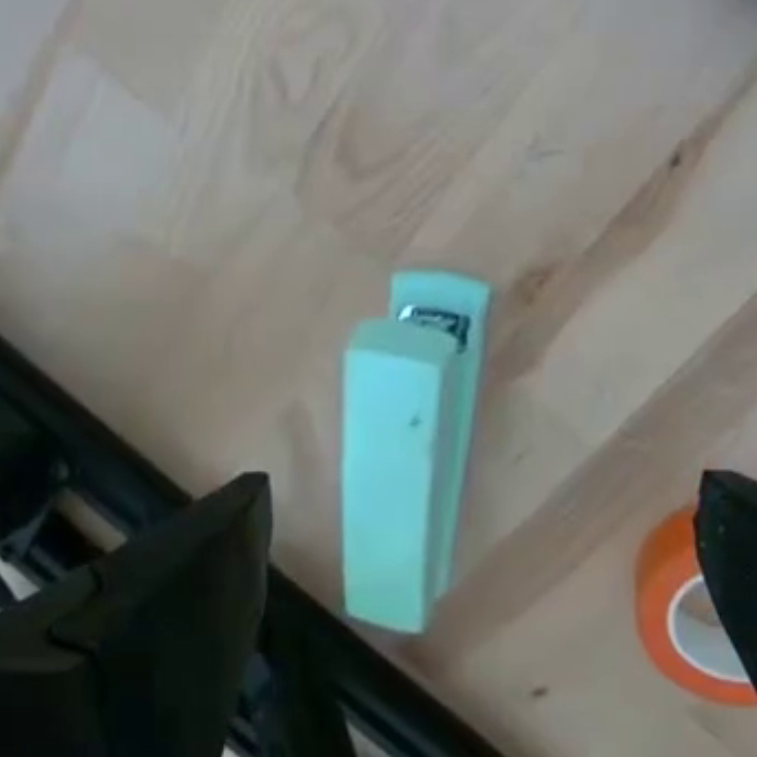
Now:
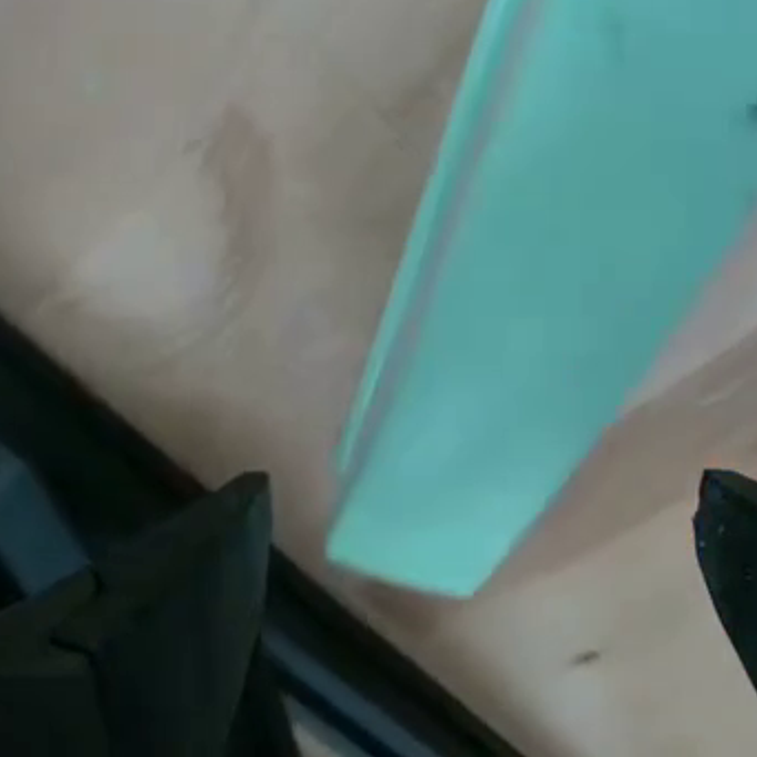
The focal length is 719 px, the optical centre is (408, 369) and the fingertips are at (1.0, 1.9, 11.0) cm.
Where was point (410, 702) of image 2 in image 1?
[430, 721]
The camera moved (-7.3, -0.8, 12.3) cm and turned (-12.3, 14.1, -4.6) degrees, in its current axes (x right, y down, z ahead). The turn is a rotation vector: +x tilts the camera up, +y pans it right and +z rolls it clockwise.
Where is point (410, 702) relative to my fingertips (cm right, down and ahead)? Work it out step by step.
Match in image 1: (430, 721)
Lens distortion: small
Without the rotation = (430, 721) rotated by (12.3, -14.1, 4.6) degrees = (234, 545)
Shift in x = 234 - 410 = -176 px
Pixels from centre = 234 - 408 = -174 px
Depth = (focal length * move right - pixels from centre * move ahead) / shift = (719 * (-7.3) - (-174) * 12.3) / (-176) = (-5248.7 - (-2140.2)) / (-176) = -3108.5 / (-176) = 17.7 cm
Right of the camera = (x - centre x) * depth / focal length = (410 - 408) * 17.7 / 719 = 0.0 cm
Down from the camera = (y - centre y) * depth / focal length = (702 - 369) * 17.7 / 719 = 8.2 cm
From the fingertips = (right, down, depth) - fingertips = (0.0, 8.2, 17.7) - (1.0, 1.9, 11.0) = (-1.0, 6.3, 6.7) cm
Between the fingers? no
